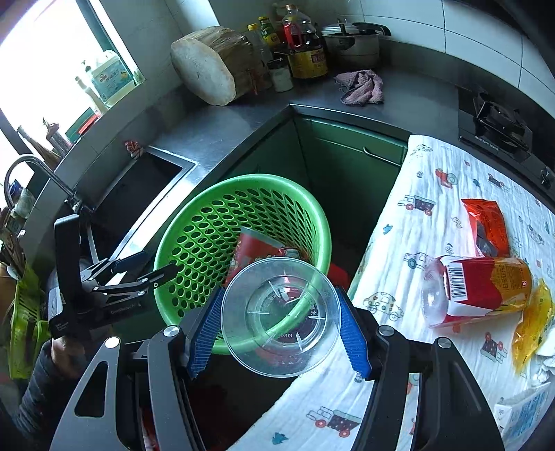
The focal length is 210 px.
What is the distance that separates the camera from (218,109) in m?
0.608

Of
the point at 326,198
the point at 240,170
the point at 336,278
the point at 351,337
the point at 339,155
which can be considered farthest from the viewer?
the point at 326,198

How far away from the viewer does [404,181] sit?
0.276m

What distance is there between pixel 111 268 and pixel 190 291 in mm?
152

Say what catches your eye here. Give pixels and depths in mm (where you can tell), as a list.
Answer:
- clear plastic cup [281, 316]
- small carton [520, 416]
- basket [242, 180]: 343 mm
- yellow wrapper [534, 322]
- orange wrapper [486, 228]
- cloth-covered table [359, 344]: 75 mm

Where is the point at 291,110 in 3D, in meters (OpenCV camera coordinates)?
(0.041, -0.348, 0.516)

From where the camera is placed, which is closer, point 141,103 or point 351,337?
point 351,337

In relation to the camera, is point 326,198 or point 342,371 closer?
point 342,371

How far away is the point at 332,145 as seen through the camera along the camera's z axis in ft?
1.780

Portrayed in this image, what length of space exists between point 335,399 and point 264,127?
0.547m

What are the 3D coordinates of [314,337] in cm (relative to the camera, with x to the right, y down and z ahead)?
(2.1, 5.6, 10.9)

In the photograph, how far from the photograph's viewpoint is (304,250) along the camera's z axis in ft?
1.356

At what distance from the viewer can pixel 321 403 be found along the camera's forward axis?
0.548 feet

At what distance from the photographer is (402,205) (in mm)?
258

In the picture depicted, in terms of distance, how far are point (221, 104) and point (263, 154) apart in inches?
11.58

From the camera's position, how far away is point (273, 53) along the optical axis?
504 millimetres

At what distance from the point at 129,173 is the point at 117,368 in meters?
0.779

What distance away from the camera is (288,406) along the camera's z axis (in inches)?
6.84
